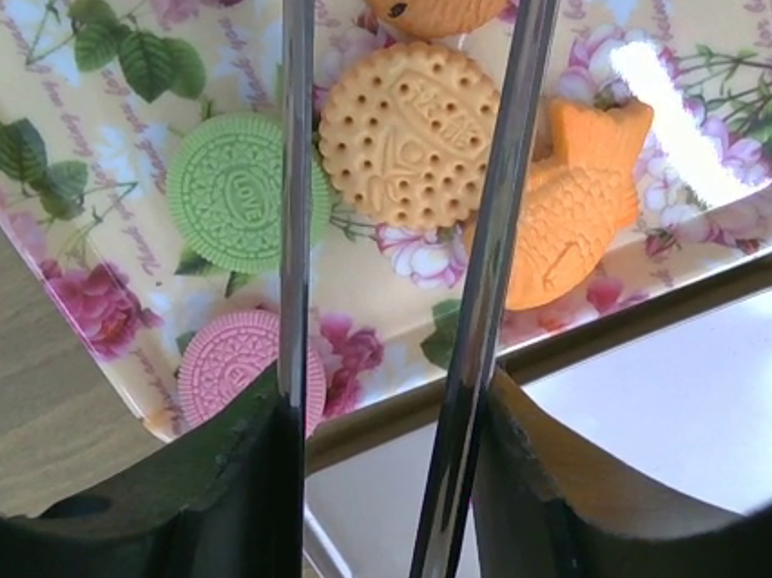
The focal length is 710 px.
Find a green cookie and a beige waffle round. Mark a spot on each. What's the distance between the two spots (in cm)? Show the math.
Green cookie: at (225, 176), depth ~ 18.6 cm
Beige waffle round: at (410, 116), depth ~ 17.4 cm
Offset across the image ~ 5.0 cm
Depth offset = 18.6 - 17.4 = 1.2 cm
Total distance = sqrt(offset across the image**2 + depth offset**2) = sqrt(5.0**2 + 1.2**2) = 5.1 cm
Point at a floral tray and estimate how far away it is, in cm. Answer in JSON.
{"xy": [67, 4], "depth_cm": 17.7}
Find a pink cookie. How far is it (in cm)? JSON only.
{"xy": [232, 348], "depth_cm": 20.5}
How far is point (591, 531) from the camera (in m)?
0.060
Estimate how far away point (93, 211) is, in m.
0.201
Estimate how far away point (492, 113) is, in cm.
17.4
